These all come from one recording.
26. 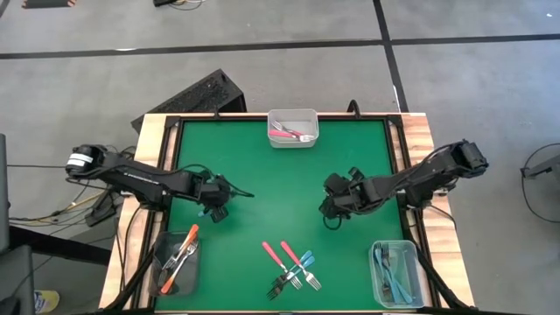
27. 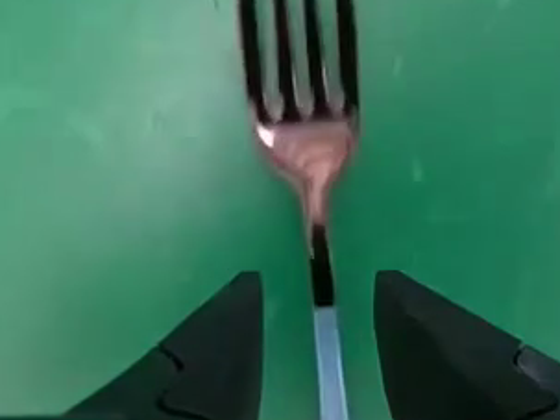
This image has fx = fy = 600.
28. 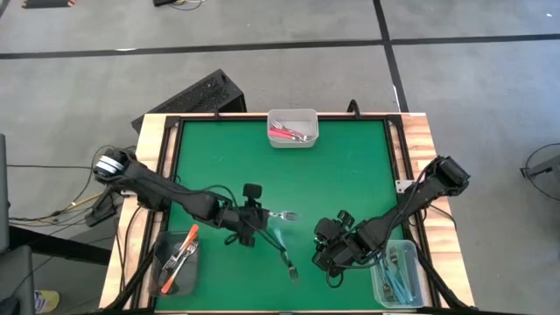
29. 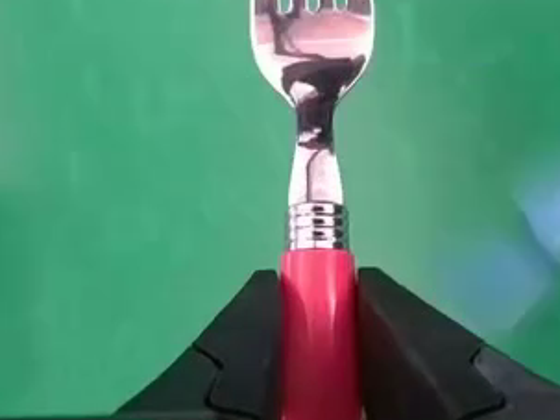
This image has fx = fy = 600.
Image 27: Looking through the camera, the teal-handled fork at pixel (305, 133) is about 120 mm away.
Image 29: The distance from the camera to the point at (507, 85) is 234 mm.
